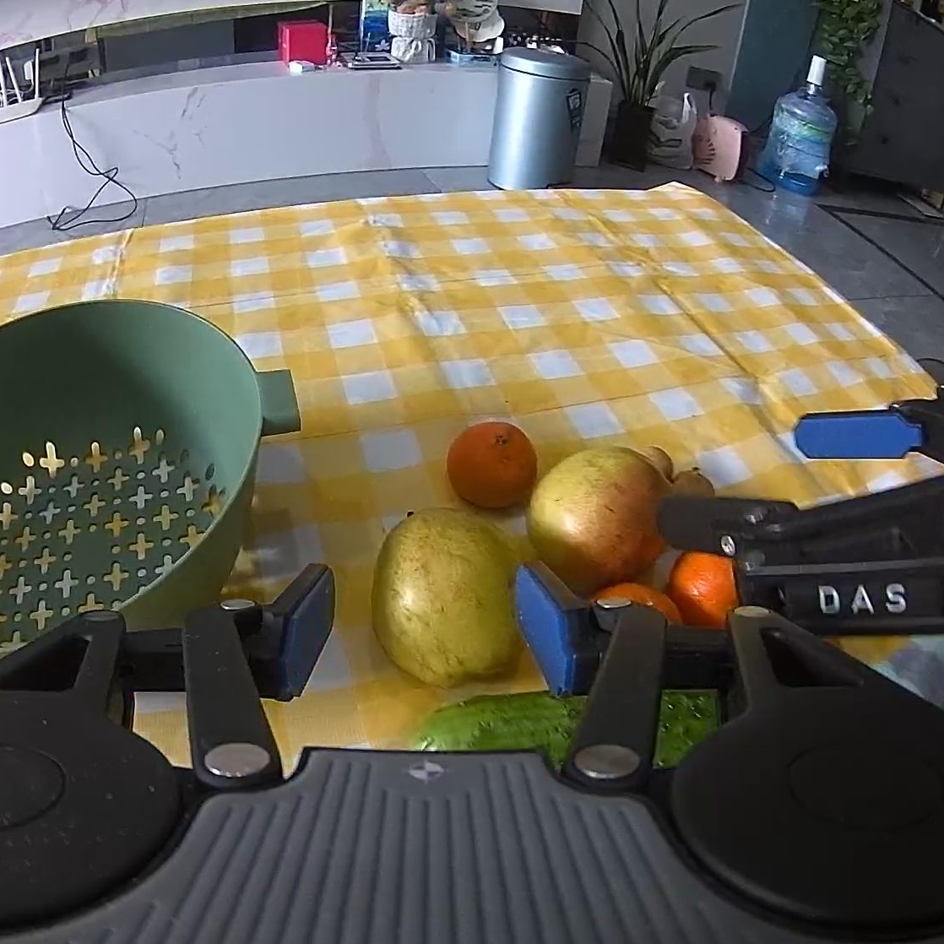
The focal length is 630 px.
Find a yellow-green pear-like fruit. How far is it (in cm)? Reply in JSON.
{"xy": [442, 607], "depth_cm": 21.5}
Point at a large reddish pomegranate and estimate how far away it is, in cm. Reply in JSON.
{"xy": [594, 518], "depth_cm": 25.3}
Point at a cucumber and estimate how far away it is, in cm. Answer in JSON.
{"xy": [490, 719], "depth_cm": 20.3}
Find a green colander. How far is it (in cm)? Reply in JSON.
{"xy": [51, 472], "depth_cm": 30.8}
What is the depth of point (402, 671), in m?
0.250
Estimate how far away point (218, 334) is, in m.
0.276
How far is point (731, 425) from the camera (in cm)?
37.5
